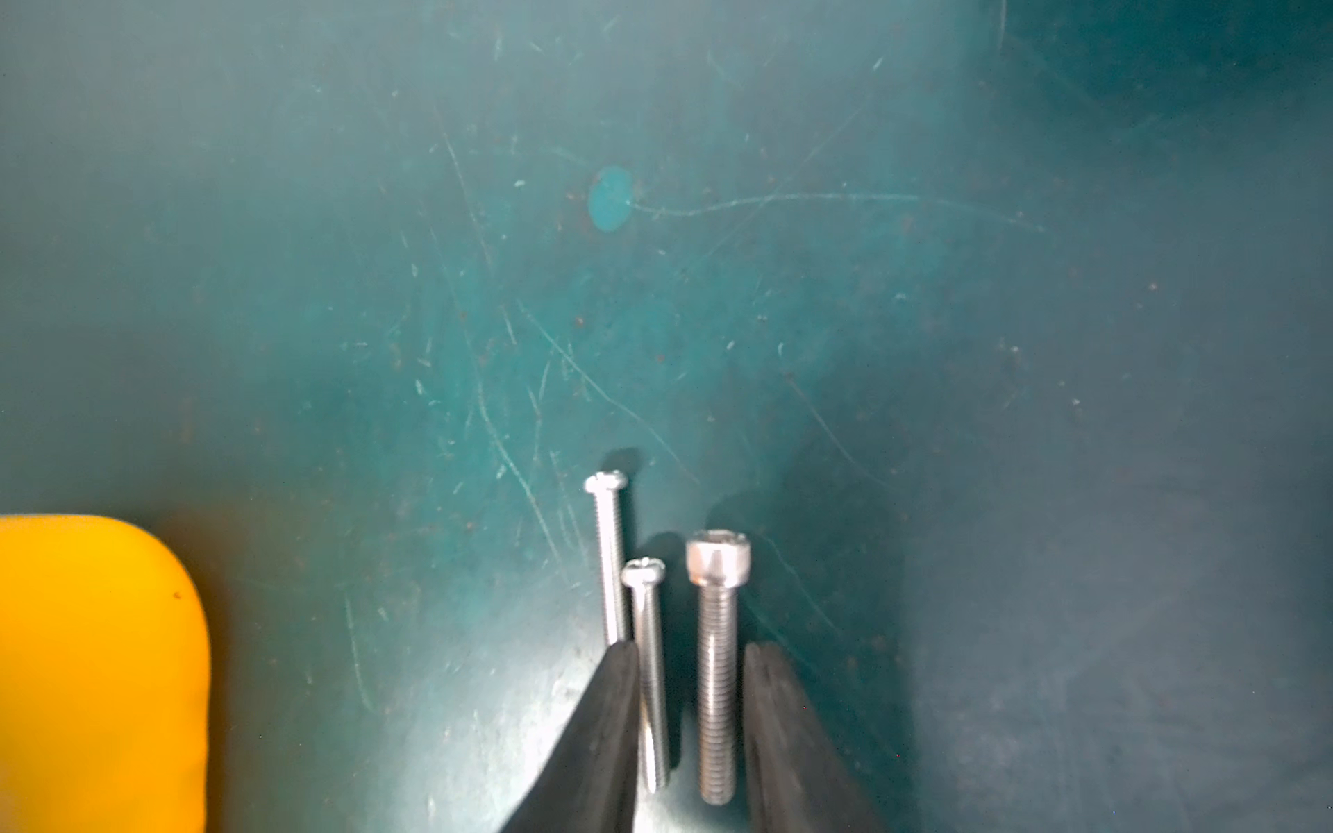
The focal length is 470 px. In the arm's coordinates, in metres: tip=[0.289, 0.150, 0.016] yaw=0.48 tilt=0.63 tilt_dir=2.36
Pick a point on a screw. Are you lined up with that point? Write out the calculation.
Screw: at (646, 570)
Spot straight below the gripper: (678, 667)
Error right in the picture: about -0.005 m
Error up in the picture: about 0.020 m
Picture right, in the arm's axes = (cos(yaw), sin(yaw)) = (cos(0.48), sin(0.48)) = (0.887, 0.462)
Picture up, in the arm's axes = (-sin(yaw), cos(yaw)) = (-0.462, 0.887)
Move = error right * picture right + error up * picture up = -0.005 * (0.887, 0.462) + 0.020 * (-0.462, 0.887) = (-0.014, 0.015) m
New position = tip + move = (0.289, 0.150) + (-0.014, 0.015) = (0.275, 0.165) m
Length of the move = sqrt((-0.014)^2 + 0.015^2) = 0.021 m
Lined up (within 0.02 m)? 0.021 >= 0.02, so no
